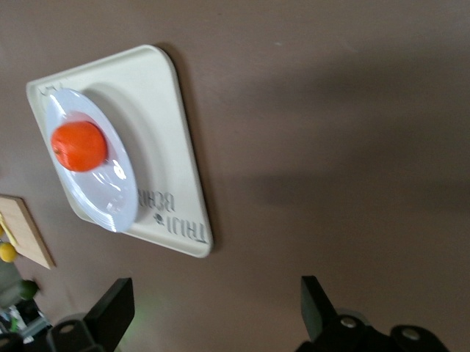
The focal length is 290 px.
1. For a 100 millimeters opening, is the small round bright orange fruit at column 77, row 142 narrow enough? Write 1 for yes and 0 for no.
1
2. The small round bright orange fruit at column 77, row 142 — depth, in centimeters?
38.0 centimeters
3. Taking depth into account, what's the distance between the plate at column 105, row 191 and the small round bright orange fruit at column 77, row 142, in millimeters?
130 millimeters
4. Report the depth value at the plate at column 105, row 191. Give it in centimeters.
48.9 centimeters
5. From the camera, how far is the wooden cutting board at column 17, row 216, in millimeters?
858 millimeters
